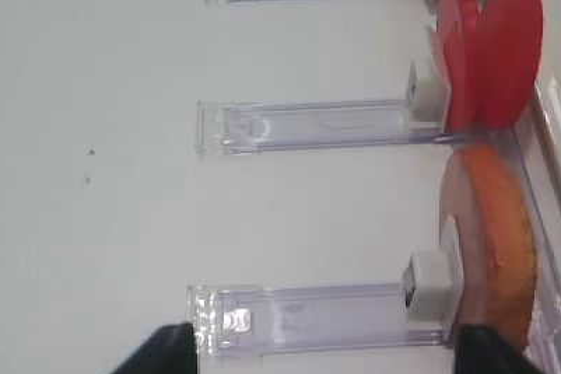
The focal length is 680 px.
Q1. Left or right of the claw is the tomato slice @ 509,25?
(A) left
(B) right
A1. B

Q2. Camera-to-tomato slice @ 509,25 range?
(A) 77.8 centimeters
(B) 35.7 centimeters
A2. B

